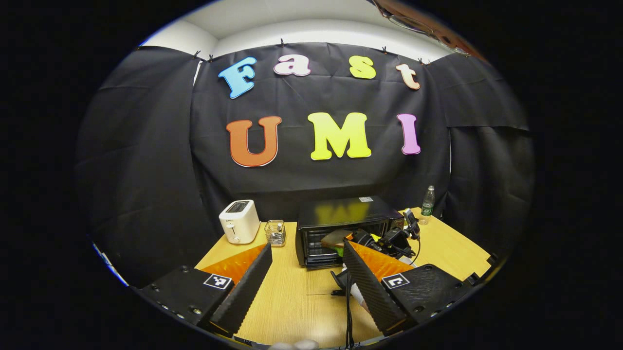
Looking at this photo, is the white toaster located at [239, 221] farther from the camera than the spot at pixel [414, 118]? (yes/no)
no
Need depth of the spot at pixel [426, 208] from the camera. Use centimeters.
58.0 cm
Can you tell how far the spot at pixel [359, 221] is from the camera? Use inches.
16.2 in
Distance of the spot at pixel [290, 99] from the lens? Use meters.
0.777 m
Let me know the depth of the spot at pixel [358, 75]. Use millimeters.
764 mm
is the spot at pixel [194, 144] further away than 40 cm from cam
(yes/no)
yes
